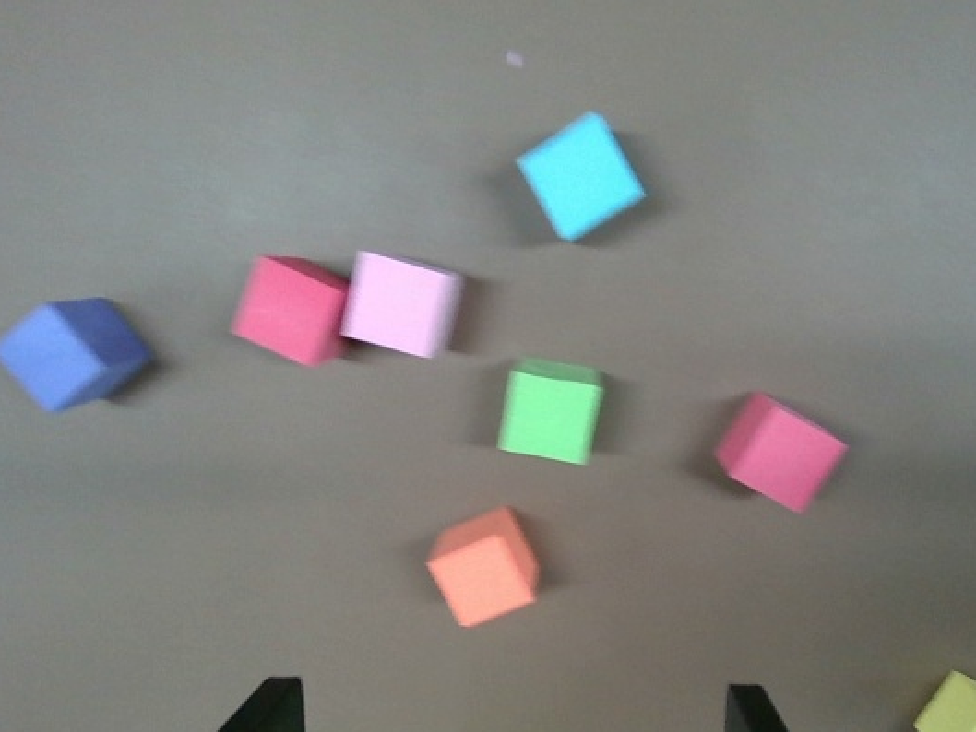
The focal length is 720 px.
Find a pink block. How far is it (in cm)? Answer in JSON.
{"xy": [773, 450], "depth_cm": 51.5}
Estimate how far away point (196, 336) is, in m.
0.56
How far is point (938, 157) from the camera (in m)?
0.52
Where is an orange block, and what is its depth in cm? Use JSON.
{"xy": [484, 565], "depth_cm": 54.1}
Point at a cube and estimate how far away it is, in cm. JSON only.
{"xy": [72, 349], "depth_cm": 51.3}
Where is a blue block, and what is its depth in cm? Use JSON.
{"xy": [578, 172], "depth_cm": 46.6}
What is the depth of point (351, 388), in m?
0.57
